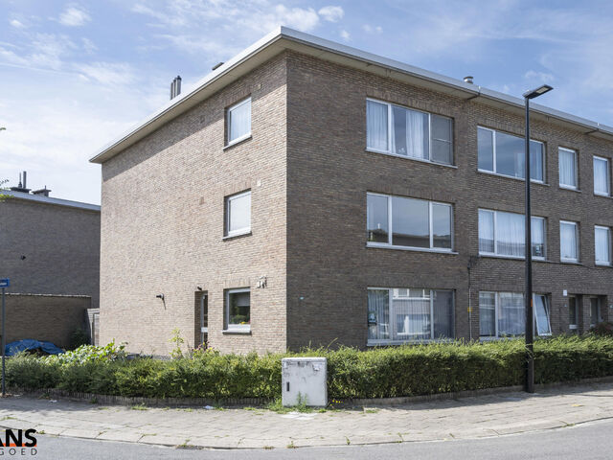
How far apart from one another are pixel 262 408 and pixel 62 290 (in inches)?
959

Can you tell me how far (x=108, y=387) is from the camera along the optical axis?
12.9 metres

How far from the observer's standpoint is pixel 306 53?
16317mm

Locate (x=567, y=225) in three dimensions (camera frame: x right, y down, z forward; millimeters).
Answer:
(9638, -160, 23554)

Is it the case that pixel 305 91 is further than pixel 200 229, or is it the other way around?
pixel 200 229

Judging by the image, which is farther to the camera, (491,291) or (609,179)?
(609,179)

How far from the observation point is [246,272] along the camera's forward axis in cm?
1707

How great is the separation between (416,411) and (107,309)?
632 inches

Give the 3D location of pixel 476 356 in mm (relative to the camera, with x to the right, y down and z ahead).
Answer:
(3778, 2822, 14128)

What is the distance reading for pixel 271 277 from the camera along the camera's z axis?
16046 millimetres

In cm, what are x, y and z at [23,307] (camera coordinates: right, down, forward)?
(-1244, 339, 2744)

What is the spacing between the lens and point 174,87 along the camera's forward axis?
79.7 feet

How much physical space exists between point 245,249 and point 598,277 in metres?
14.5

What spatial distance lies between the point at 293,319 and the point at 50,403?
5.77 meters

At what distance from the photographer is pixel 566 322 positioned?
73.7 feet

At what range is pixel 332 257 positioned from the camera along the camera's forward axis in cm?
1643

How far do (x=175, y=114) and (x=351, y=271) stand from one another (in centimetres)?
865

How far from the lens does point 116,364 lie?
13.5 m

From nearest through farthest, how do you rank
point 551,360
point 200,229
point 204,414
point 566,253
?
point 204,414
point 551,360
point 200,229
point 566,253

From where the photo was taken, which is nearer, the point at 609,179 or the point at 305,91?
the point at 305,91

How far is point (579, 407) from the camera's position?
511 inches

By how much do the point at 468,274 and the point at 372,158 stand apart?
194 inches

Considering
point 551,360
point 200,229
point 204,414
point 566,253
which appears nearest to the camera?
point 204,414
